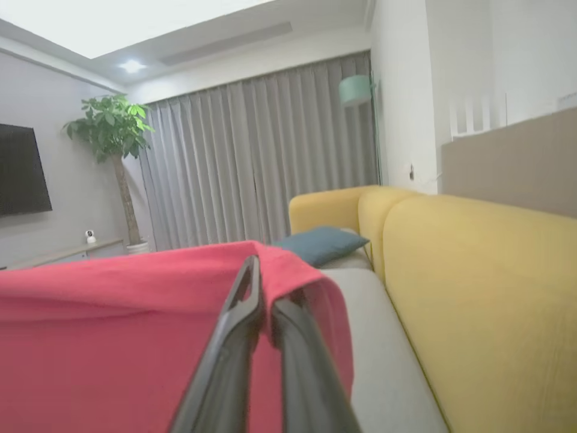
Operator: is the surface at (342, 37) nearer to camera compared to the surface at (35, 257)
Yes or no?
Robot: no
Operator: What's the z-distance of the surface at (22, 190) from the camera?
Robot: 2.19 m
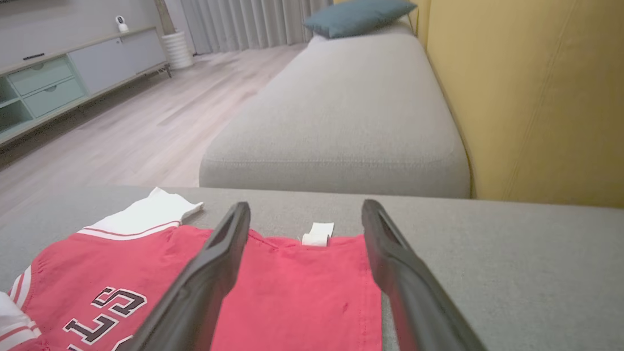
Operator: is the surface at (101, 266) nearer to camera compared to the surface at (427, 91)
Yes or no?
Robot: yes
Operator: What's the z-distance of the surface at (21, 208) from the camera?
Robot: 1.17 m
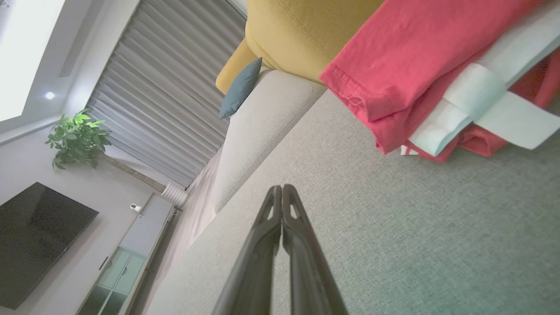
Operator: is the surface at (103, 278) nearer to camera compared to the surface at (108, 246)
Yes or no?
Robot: yes
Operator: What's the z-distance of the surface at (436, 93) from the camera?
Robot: 0.14 m
